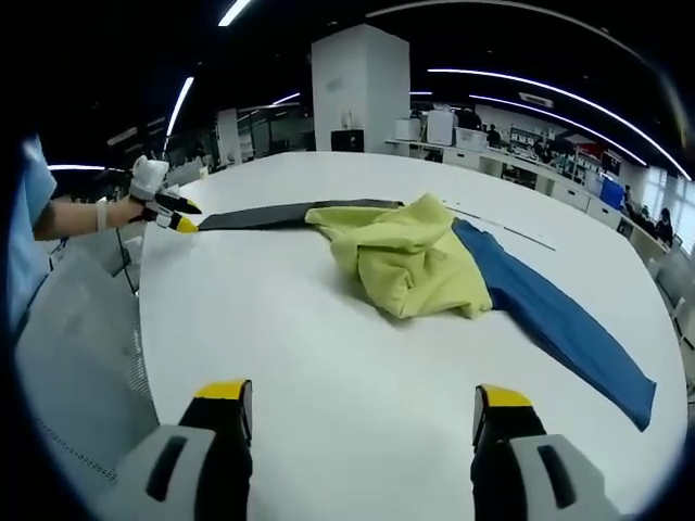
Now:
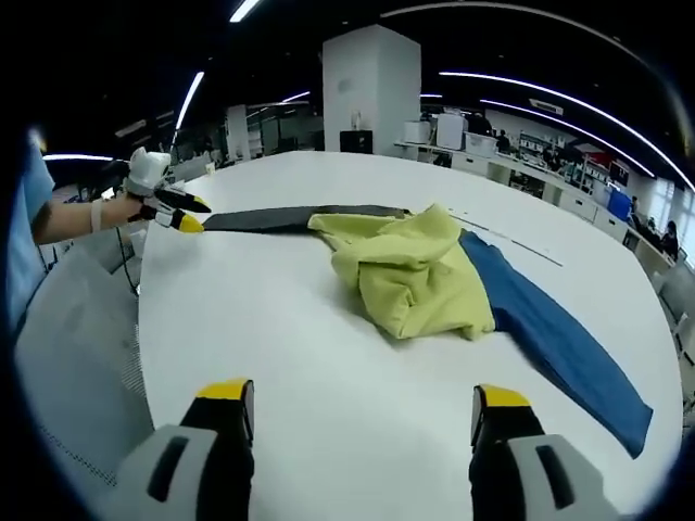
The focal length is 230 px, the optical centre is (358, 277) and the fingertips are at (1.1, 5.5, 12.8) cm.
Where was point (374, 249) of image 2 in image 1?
[371, 234]
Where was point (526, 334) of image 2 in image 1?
[523, 311]
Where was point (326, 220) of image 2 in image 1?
[322, 214]
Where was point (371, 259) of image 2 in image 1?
[369, 243]
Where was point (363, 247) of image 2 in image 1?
[360, 234]
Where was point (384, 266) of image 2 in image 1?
[382, 250]
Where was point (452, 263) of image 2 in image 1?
[446, 248]
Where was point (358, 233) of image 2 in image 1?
[355, 224]
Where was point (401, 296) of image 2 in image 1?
[399, 278]
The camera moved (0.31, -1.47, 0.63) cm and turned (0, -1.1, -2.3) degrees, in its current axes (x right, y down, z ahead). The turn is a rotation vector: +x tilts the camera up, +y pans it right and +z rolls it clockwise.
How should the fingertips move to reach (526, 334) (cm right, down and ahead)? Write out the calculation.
Match in image 1: (523, 311)
Lens distortion: too large to triangulate
Depth by eye: about 18.0 cm
Right of the camera: about 16.8 cm
Down from the camera: about 5.8 cm
Offset = (right, down, depth) - fingertips = (16.8, 5.8, 18.0) - (1.1, 5.5, 12.8) = (15.7, 0.3, 5.2) cm
Would the fingertips close on that exact spot? no
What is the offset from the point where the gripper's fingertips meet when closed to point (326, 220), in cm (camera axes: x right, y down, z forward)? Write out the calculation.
Match in image 1: (322, 214)
Lens distortion: small
Without the rotation = (322, 214) rotated by (0, 1.1, 2.3) degrees = (329, 213)
Disparity in y = 213 - 220 = -7 px, too small to triangulate
Depth by eye: about 34.1 cm
Right of the camera: about -4.9 cm
Down from the camera: about -8.6 cm
Offset = (right, down, depth) - fingertips = (-4.9, -8.6, 34.1) - (1.1, 5.5, 12.8) = (-6.0, -14.1, 21.3) cm
Would the fingertips close on that exact spot? no
